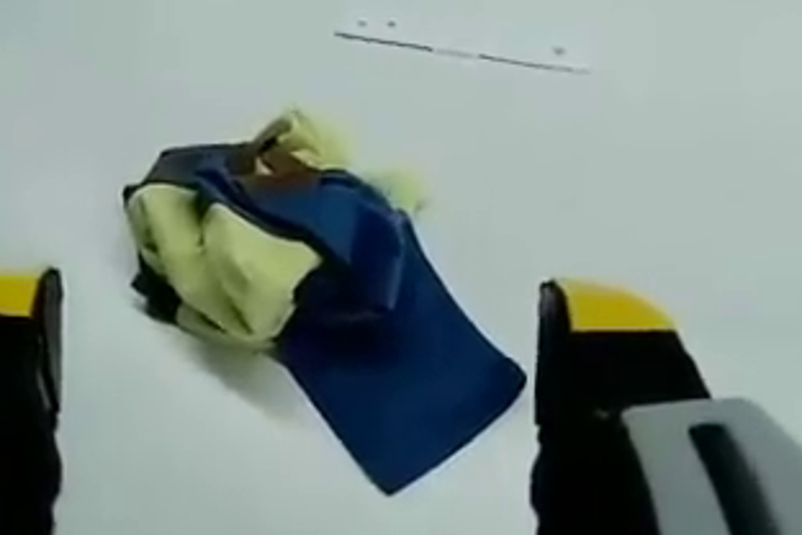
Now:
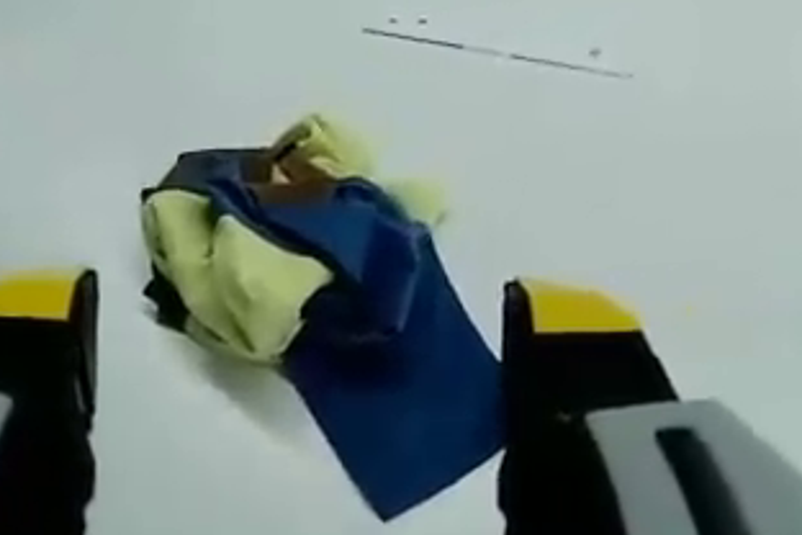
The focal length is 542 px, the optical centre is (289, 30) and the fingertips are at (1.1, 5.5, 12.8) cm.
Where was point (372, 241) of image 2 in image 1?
[359, 225]
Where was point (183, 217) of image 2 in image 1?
[171, 209]
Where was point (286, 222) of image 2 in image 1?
[274, 210]
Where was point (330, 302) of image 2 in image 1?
[320, 285]
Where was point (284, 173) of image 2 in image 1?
[266, 166]
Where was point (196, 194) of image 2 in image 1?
[182, 187]
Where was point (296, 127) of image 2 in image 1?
[277, 122]
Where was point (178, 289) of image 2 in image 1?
[170, 279]
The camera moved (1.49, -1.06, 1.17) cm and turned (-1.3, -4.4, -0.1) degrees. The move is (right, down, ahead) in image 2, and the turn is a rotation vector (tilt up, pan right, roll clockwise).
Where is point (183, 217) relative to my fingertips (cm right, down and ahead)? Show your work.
Same point in image 1: (171, 209)
Lens distortion: small
Corrected for the turn = (171, 209) rotated by (1.3, 4.4, 0.1) degrees = (214, 193)
Shift in x = 214 - 183 = 31 px
Pixels from centre = 214 - 289 = -75 px
Depth = (focal length * move right - pixels from centre * move ahead) / shift = (542 * 1.49 - (-75) * 1.17) / 31 = (807.58 - (-87.75)) / 31 = 895.33 / 31 = 28.9 cm
Right of the camera ≈ -6.0 cm
Down from the camera ≈ 10.6 cm
Offset = (right, down, depth) - fingertips = (-6.0, 10.6, 28.9) - (1.1, 5.5, 12.8) = (-7.1, 5.1, 16.1) cm
Between the fingers? no
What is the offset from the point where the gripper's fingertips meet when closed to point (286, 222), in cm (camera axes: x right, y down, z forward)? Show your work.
Same point in image 1: (274, 210)
Lens distortion: small
Corrected for the turn = (274, 210) rotated by (1.3, 4.4, 0.1) degrees = (315, 197)
Shift in x = 315 - 286 = 29 px
Pixels from centre = 315 - 289 = 26 px
Depth = (focal length * move right - pixels from centre * move ahead) / shift = (542 * 1.49 - 26 * 1.17) / 29 = (807.58 - 30.42) / 29 = 777.16 / 29 = 26.8 cm
Right of the camera ≈ -0.1 cm
Down from the camera ≈ 10.0 cm
Offset = (right, down, depth) - fingertips = (-0.1, 10.0, 26.8) - (1.1, 5.5, 12.8) = (-1.2, 4.5, 14.0) cm
Between the fingers? no
